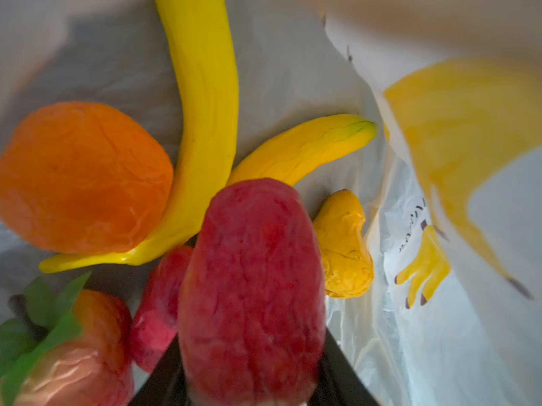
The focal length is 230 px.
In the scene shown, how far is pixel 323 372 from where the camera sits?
64 mm

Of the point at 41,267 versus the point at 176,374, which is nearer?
the point at 176,374

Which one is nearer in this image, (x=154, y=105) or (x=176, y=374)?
(x=176, y=374)

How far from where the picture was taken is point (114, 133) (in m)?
0.077

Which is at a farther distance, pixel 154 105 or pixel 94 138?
pixel 154 105

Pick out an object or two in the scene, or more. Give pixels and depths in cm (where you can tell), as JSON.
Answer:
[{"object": "big red fruit", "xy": [250, 281]}, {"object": "yellow pear", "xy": [345, 246], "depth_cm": 17.8}, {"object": "long banana", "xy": [204, 122], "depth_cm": 10.1}, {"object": "shorter banana", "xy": [303, 151], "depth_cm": 14.3}, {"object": "apple", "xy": [85, 351], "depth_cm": 8.2}]

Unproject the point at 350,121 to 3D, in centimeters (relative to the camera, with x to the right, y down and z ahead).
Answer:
(5.3, -5.2, 16.0)

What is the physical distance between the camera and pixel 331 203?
0.192m

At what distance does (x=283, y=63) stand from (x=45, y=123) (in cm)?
12.0

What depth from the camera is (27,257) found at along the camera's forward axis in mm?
92

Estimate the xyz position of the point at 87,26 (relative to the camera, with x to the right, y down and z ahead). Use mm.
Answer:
(-71, -64, 80)

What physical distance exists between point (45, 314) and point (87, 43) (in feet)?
0.332

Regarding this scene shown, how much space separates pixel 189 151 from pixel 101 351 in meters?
0.086

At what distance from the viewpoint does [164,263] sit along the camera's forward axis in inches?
4.19

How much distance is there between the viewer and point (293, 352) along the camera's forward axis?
0.062 meters

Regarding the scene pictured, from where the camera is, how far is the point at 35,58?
0.243 ft

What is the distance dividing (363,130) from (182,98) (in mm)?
123

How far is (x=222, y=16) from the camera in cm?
9.4
